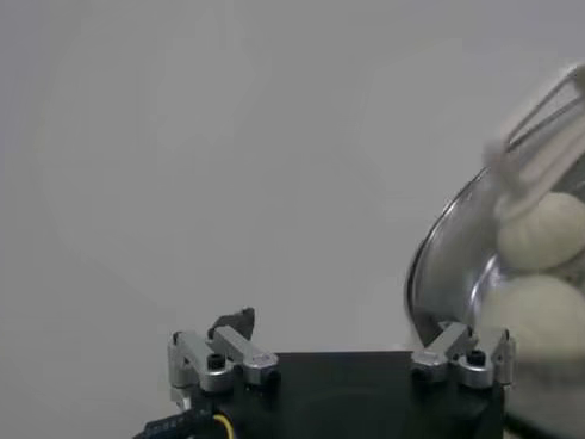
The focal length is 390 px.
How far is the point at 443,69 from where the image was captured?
0.57 metres

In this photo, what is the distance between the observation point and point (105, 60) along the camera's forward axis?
0.57m

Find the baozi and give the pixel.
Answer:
[542,229]

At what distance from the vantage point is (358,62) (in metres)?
0.57

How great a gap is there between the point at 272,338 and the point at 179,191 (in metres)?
0.27

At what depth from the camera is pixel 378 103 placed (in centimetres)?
57.7

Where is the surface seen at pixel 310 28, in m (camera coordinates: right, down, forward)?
(0.026, -0.272, 0.558)

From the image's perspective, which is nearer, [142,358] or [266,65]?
[266,65]

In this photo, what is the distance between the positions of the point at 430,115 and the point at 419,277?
343 mm

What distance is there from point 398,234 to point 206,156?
1.024 feet

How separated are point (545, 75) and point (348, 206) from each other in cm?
35.9

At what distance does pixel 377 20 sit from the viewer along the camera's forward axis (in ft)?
1.83

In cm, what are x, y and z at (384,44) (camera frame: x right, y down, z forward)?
(13.5, -25.5, 56.5)

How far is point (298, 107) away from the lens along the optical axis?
0.58 m

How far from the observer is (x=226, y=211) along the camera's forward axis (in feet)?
1.94

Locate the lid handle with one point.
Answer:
(566, 125)

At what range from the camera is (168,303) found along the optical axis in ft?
1.98
